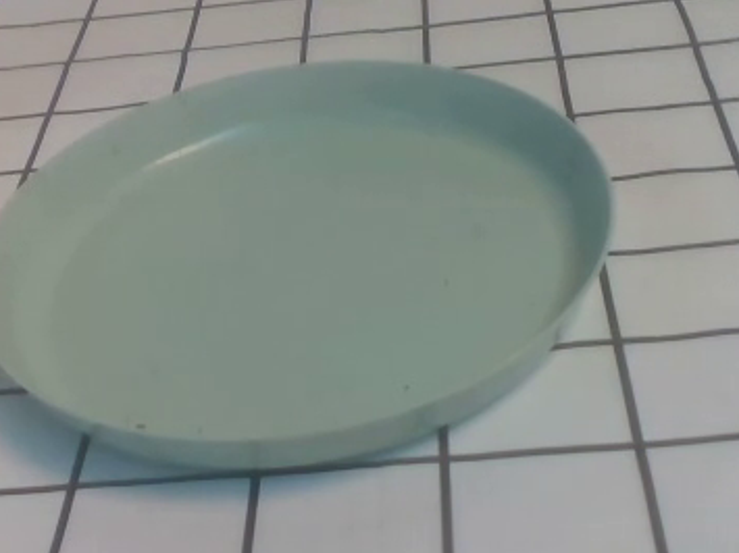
> Could you work out the distance between point (x=652, y=483) and point (x=105, y=423)?
Options: 6.5 centimeters | 13.8 centimeters | 9.5 centimeters
13.8 centimeters
> What's the range from the camera to point (x=379, y=119)?
Options: 70.1 centimeters | 44.7 centimeters | 28.6 centimeters
44.7 centimeters
> Which has more distance from the camera: point (x=115, y=121) or point (x=727, y=389)?
Options: point (x=115, y=121) | point (x=727, y=389)
point (x=115, y=121)
> Which has the larger depth value, point (x=652, y=483) or point (x=552, y=86)?
Options: point (x=652, y=483) | point (x=552, y=86)
point (x=552, y=86)
